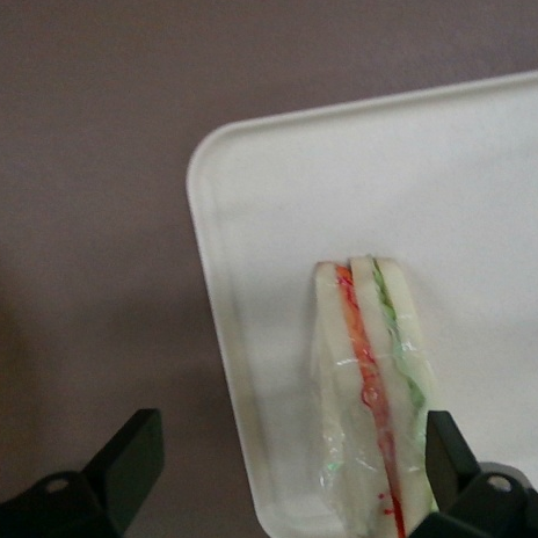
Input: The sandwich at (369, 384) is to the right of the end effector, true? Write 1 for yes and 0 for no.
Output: 1
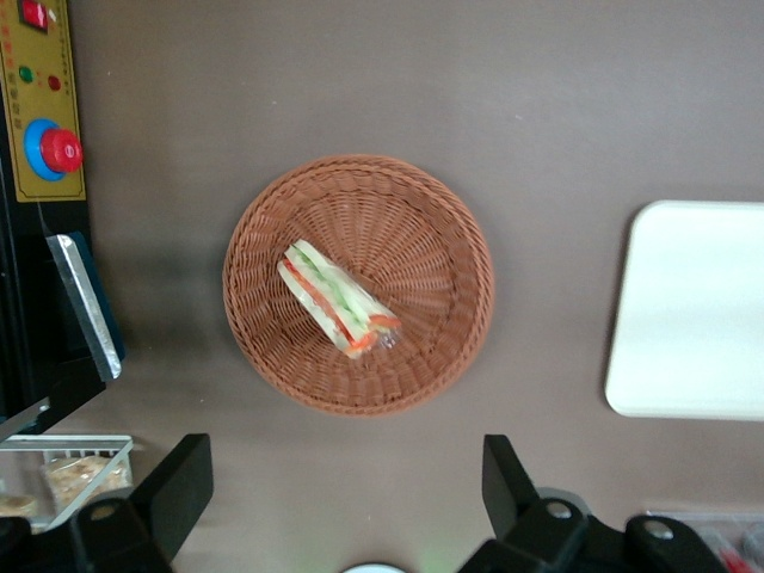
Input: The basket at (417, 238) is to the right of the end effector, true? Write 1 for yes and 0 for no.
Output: 1
